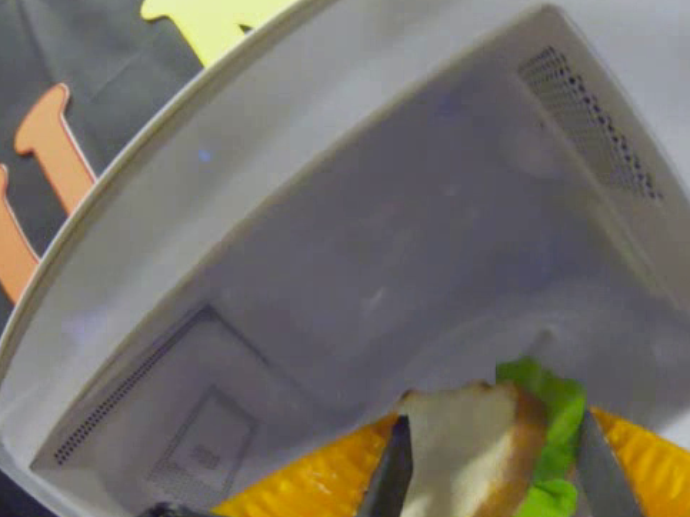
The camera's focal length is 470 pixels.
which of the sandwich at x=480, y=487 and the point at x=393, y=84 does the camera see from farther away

The sandwich at x=480, y=487 is farther.

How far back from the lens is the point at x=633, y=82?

Depth: 69 millimetres.

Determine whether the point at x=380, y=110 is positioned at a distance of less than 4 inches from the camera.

yep

